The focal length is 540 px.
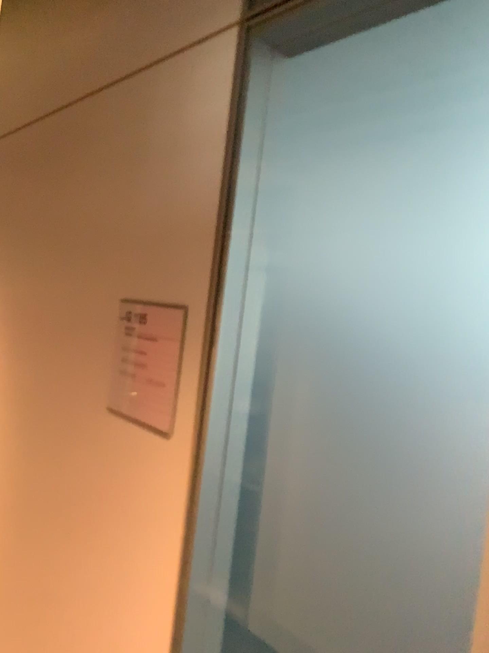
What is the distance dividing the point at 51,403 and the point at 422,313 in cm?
89

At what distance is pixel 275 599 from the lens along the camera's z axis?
817mm

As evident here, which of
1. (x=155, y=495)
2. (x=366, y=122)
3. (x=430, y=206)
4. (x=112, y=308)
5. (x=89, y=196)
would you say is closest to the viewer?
(x=430, y=206)

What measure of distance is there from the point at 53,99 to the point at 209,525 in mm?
1107

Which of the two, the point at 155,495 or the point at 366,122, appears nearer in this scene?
the point at 366,122

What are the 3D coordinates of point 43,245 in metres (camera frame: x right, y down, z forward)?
(-0.50, -0.19, 1.35)

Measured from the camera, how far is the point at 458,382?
635 millimetres

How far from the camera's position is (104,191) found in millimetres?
1117

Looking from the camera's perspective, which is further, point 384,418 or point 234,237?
point 234,237

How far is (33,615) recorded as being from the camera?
1.22m

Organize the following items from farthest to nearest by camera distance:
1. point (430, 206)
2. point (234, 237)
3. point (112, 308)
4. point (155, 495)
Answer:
point (112, 308) > point (155, 495) > point (234, 237) > point (430, 206)

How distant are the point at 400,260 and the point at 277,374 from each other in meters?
0.27

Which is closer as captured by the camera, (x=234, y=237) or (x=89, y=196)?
(x=234, y=237)

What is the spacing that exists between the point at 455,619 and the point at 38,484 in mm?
967

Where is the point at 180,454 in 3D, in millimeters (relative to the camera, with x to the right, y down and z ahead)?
(-99, 212, 851)

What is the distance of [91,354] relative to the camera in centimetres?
110

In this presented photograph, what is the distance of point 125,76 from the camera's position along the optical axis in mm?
1090

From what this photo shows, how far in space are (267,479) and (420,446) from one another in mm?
279

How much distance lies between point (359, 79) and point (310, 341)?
0.38m

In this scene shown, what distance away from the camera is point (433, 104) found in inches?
26.9

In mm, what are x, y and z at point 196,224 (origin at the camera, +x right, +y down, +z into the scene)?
(-76, -152, 864)

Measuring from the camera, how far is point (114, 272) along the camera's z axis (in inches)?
41.7

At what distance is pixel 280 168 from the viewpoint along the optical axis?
87 centimetres
